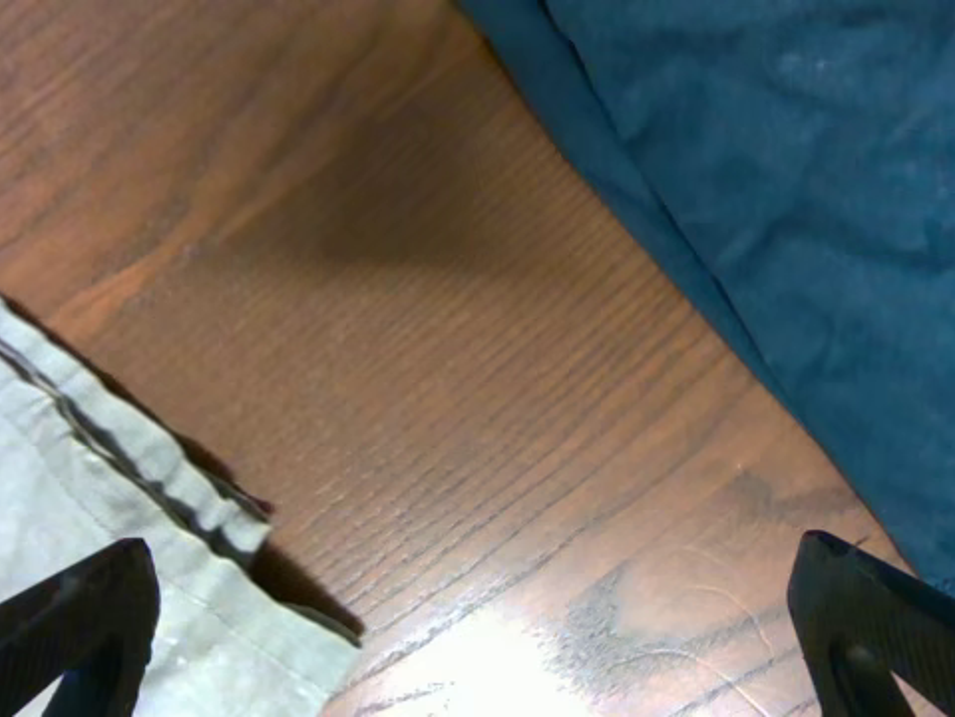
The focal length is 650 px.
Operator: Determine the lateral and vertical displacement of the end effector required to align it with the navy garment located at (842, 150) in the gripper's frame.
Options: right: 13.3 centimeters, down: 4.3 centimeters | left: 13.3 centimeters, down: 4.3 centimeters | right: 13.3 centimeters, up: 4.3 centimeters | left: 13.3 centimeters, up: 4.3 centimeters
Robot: right: 13.3 centimeters, up: 4.3 centimeters
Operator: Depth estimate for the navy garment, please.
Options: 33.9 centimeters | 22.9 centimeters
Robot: 22.9 centimeters
